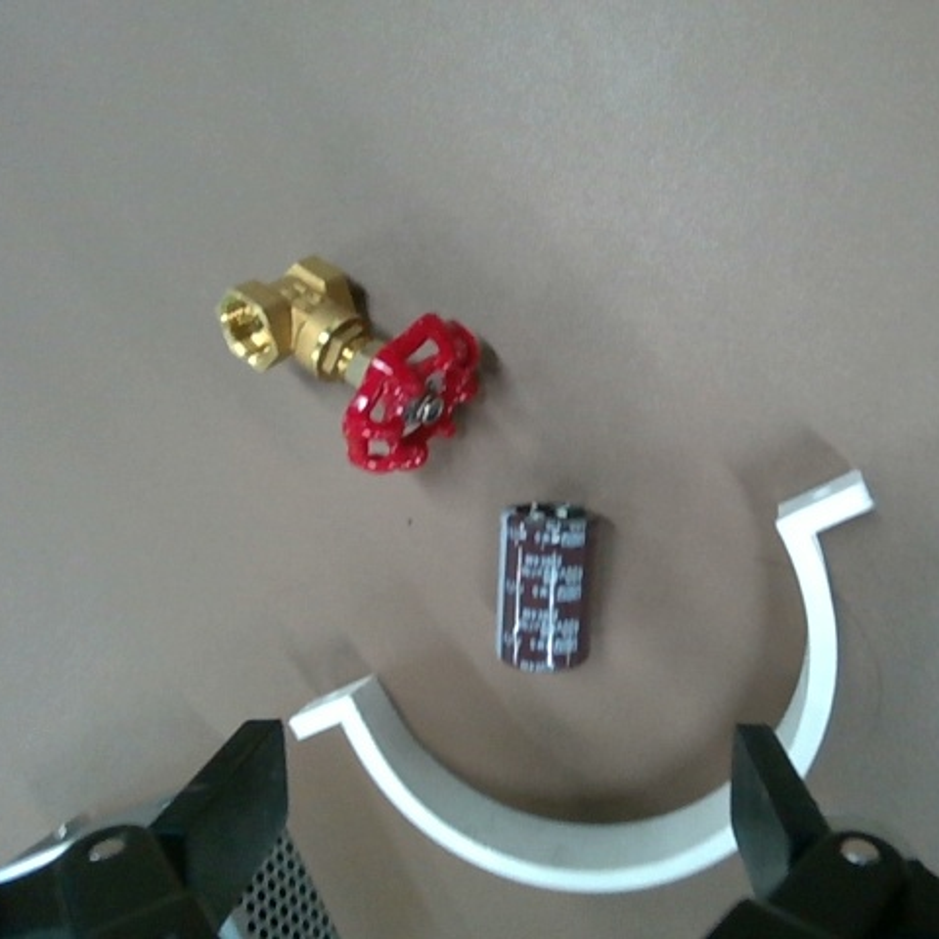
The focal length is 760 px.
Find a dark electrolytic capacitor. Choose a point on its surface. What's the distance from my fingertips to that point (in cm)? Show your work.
Where the fingertips would meet: pixel (508, 764), depth ~ 16.4 cm
Dark electrolytic capacitor: pixel (552, 583), depth ~ 22.1 cm
Ahead = object depth - fingertip depth = 22.1 - 16.4 = 5.7 cm
Right of the fingertips ~ 0.9 cm
Down from the fingertips ~ -3.1 cm
Distance = sqrt(ahead**2 + right**2 + down**2) = sqrt(5.7**2 + 0.9**2 + (-3.1)**2) = 6.6 cm
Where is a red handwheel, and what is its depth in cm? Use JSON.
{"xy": [427, 409], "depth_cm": 22.0}
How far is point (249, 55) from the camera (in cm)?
24.8
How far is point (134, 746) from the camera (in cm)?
30.3
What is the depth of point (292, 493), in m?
0.269
